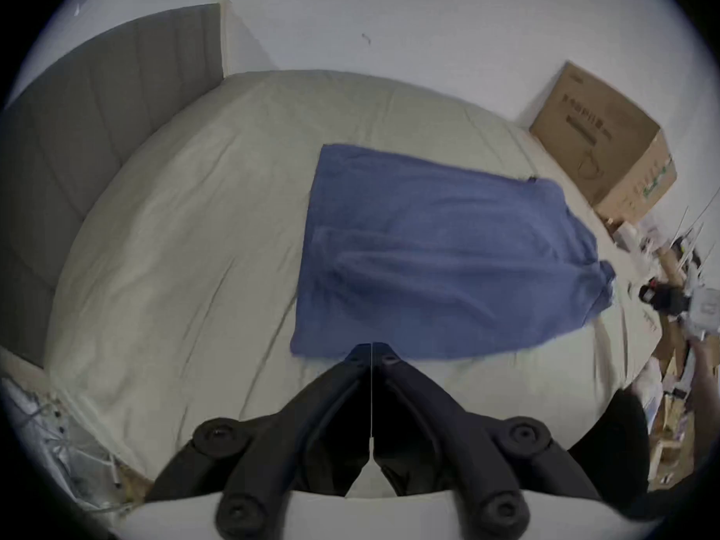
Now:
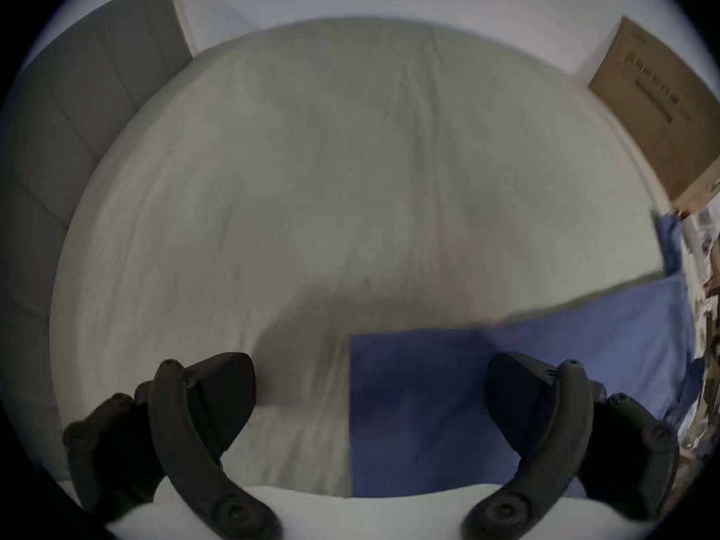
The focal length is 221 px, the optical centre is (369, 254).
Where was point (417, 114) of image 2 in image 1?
[361, 141]
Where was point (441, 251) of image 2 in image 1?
[357, 178]
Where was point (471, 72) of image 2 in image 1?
[402, 122]
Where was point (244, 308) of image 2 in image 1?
[286, 185]
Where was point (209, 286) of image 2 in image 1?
[271, 179]
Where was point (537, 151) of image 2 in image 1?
[420, 157]
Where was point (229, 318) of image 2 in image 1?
[279, 187]
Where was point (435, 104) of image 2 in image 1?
[372, 137]
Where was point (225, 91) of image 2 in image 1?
[268, 114]
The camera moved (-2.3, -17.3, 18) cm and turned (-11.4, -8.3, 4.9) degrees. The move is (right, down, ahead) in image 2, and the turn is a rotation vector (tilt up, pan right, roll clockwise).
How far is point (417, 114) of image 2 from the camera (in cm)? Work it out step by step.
Match in image 1: (361, 141)
Lens distortion: too large to triangulate
Depth by eye: about 15.7 cm
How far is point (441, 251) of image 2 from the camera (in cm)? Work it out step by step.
Match in image 1: (357, 178)
Lens distortion: small
With the camera's turn undone = (357, 178) rotated by (11.4, 8.3, -4.9) degrees = (380, 124)
Parallax in y = 124 - 251 = -127 px
Pixels from centre = 124 - 254 = -130 px
Depth = (focal length * move down - pixels from centre * move ahead) / parallax = (221 * (-17.3) - (-130) * 18) / (-127) = (-3823.3 - (-2340)) / (-127) = -1483.3 / (-127) = 11.7 cm
